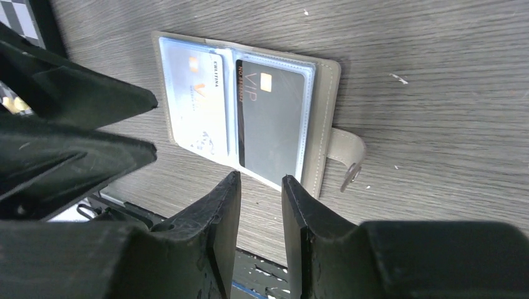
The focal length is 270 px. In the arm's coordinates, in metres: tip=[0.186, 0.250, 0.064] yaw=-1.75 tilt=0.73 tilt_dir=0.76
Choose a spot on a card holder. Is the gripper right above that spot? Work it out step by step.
Card holder: at (292, 140)
Going straight down, the gripper lands at: (297, 153)
Gap right in the image ~ -0.004 m
Gap up in the image ~ 0.008 m
Image right, in the arm's axes = (cos(yaw), sin(yaw)) = (cos(-1.75), sin(-1.75)) = (-0.178, -0.984)
Image up, in the arm's axes = (-sin(yaw), cos(yaw)) = (0.984, -0.178)
Move = gap right * image right + gap up * image up = -0.004 * (-0.178, -0.984) + 0.008 * (0.984, -0.178) = (0.009, 0.003) m
Goal = tip + move = (0.186, 0.250) + (0.009, 0.003) = (0.195, 0.253) m
Length of the move = sqrt(0.009**2 + 0.003**2) = 0.009 m
Lined up (within 0.02 m)? 0.009 < 0.02, so yes
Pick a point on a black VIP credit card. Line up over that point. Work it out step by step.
Black VIP credit card: at (271, 86)
Going straight down, the gripper lands at: (297, 153)
Gap right in the image ~ -0.021 m
Gap up in the image ~ 0.041 m
Image right, in the arm's axes = (cos(yaw), sin(yaw)) = (cos(-1.75), sin(-1.75)) = (-0.178, -0.984)
Image up, in the arm's axes = (-sin(yaw), cos(yaw)) = (0.984, -0.178)
Move = gap right * image right + gap up * image up = -0.021 * (-0.178, -0.984) + 0.041 * (0.984, -0.178) = (0.044, 0.013) m
Goal = tip + move = (0.186, 0.250) + (0.044, 0.013) = (0.230, 0.263) m
Length of the move = sqrt(0.044**2 + 0.013**2) = 0.046 m
Already lined up (within 0.02 m)? 0.046 >= 0.02, so no
